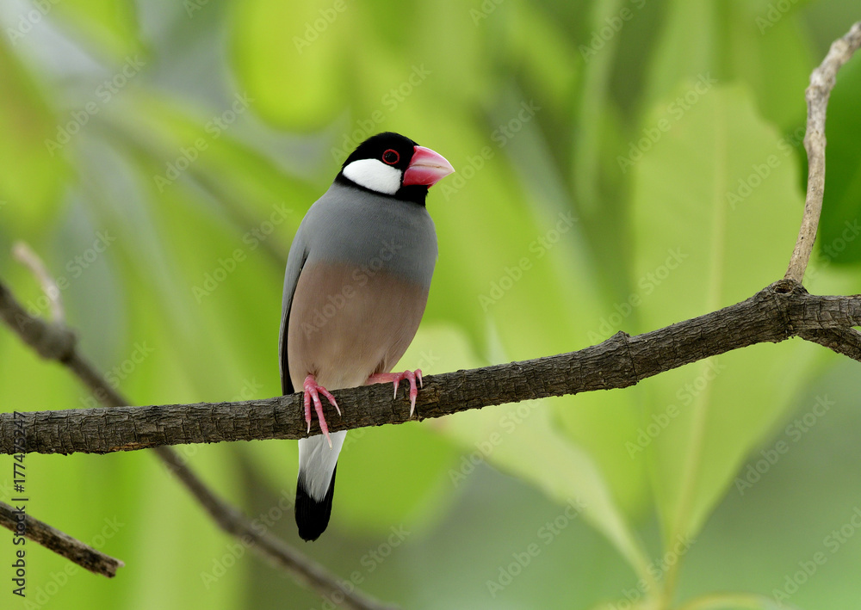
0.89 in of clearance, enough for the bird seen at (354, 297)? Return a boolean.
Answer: False
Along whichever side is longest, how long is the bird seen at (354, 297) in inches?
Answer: 5.4
